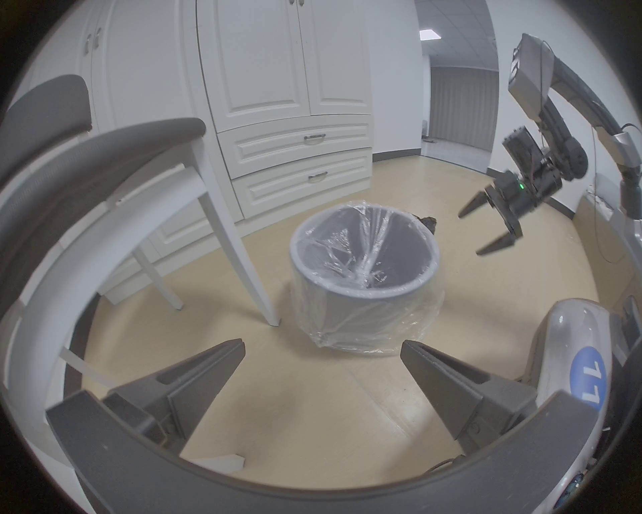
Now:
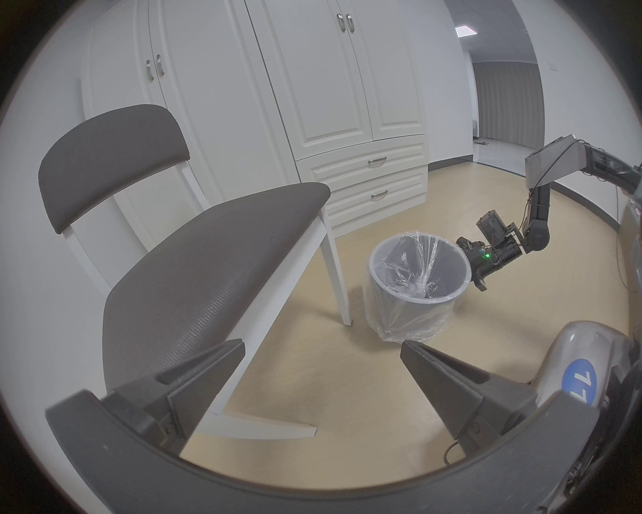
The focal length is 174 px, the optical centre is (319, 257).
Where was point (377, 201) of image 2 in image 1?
[314, 183]
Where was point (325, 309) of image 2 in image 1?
[248, 306]
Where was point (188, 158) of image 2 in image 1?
[89, 128]
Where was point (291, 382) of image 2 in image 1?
hidden
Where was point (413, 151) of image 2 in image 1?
[356, 131]
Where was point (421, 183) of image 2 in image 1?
[365, 167]
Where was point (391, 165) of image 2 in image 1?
[330, 143]
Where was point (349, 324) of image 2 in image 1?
[277, 325]
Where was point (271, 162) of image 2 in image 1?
hidden
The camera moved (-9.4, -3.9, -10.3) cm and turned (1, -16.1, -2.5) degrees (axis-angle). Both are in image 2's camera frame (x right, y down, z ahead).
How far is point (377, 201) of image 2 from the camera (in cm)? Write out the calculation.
Match in image 1: (314, 183)
Lens distortion: small
Without the rotation = (314, 183) rotated by (-1, 16.1, 2.5) degrees = (367, 185)
Disparity in y = 185 − 201 = -16 px
Pixels from centre = 185 − 257 = -72 px
Depth = (focal length × move down − pixels from centre × move ahead) ÷ disparity = (174 × (-3.9) − (-72) × (-10.3)) ÷ (-16) = (-678.6 − 741.6) ÷ (-16) = -1420.2 ÷ (-16) = 88.8 cm
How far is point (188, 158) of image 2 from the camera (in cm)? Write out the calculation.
Match in image 1: (89, 128)
Lens distortion: too large to triangulate
Depth by eye ≈ 36.6 cm
